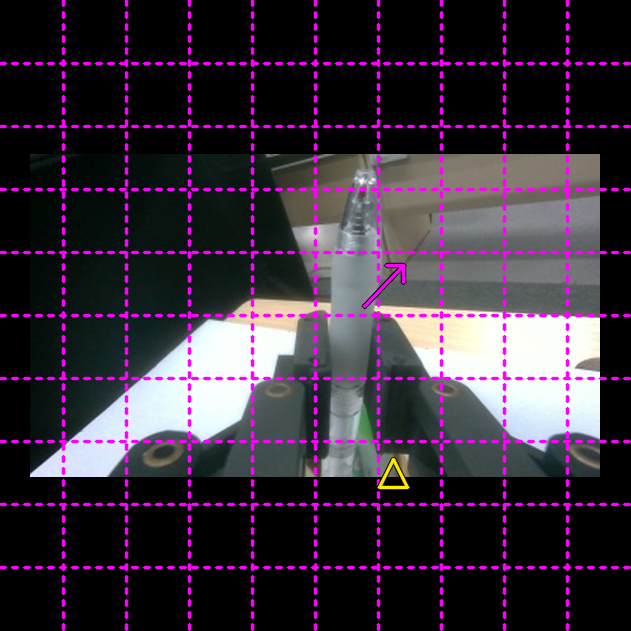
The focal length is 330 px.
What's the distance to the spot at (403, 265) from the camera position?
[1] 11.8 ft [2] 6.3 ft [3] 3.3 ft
2
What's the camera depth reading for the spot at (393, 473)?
0.6 ft
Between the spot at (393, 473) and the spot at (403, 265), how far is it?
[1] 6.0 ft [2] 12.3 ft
1
